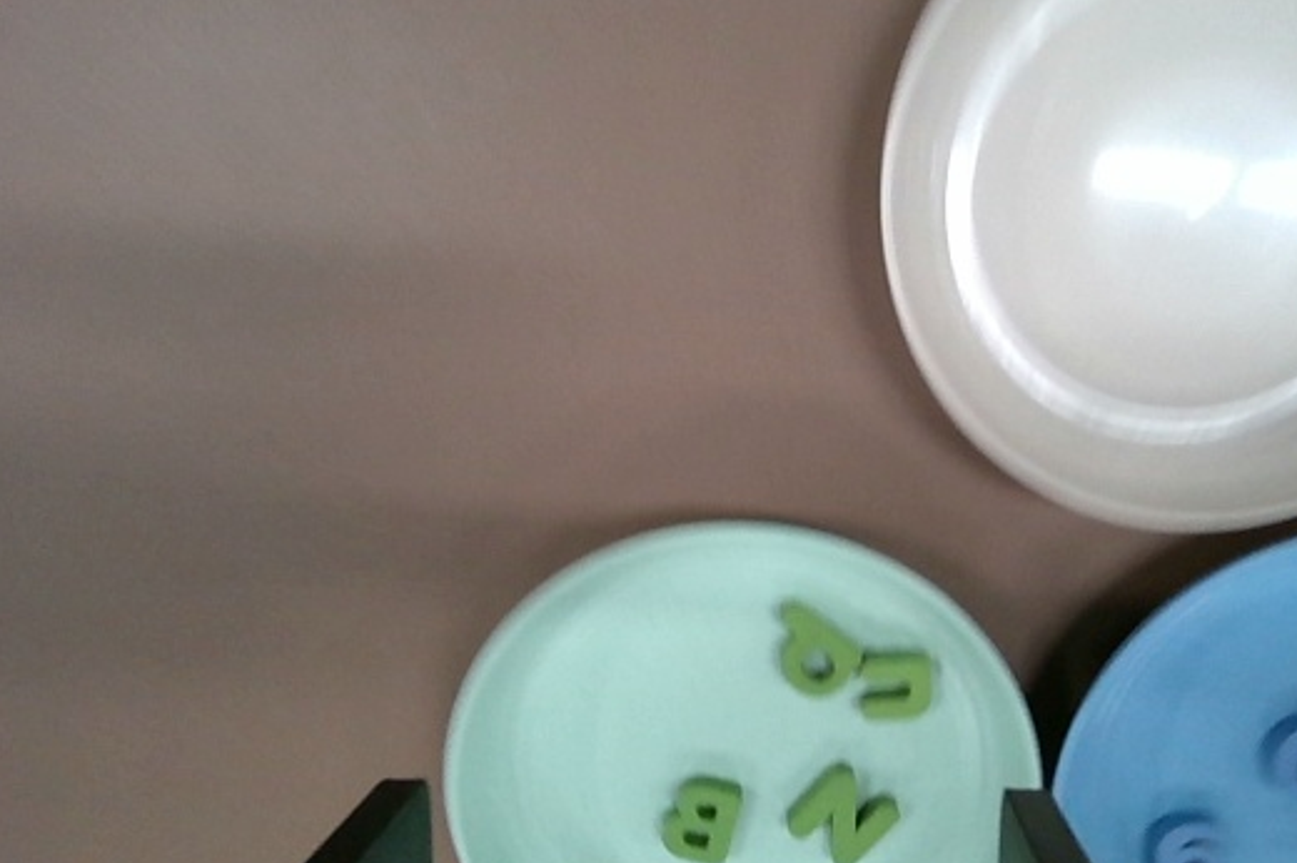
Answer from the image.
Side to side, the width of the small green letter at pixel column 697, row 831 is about 22 millimeters.
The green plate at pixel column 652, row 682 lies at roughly 335 millimeters from the camera.
